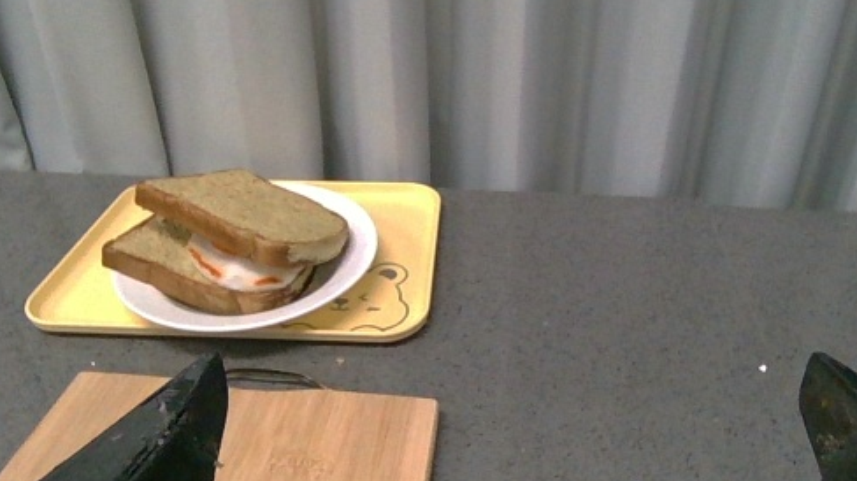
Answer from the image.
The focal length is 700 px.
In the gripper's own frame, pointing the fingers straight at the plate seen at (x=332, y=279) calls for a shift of 9 centimeters to the left and 24 centimeters down.
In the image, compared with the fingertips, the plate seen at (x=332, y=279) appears higher.
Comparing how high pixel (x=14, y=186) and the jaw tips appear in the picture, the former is higher.
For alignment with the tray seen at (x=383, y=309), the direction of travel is left.
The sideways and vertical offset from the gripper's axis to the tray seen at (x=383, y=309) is 5 centimeters to the left and 27 centimeters down.
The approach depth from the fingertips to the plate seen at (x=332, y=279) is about 36 centimeters.
